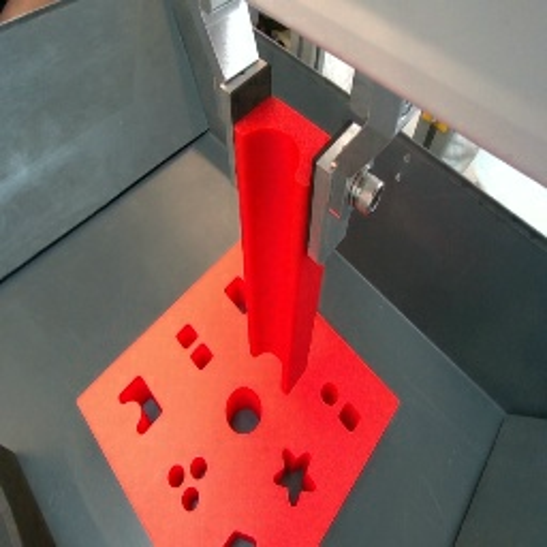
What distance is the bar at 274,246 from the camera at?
That's 16.1 centimetres.
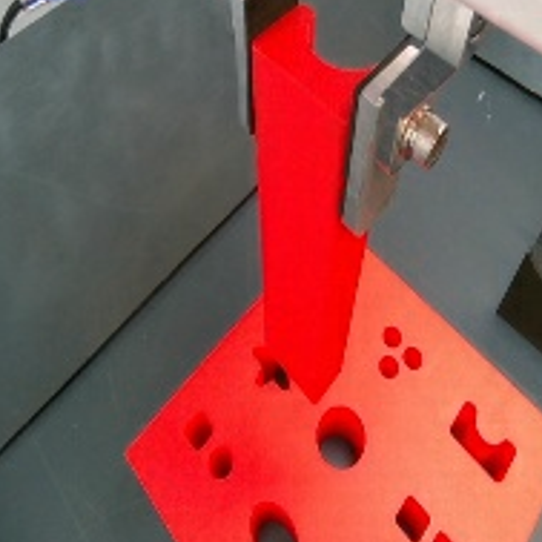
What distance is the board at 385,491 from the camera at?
That's 30.6 centimetres.
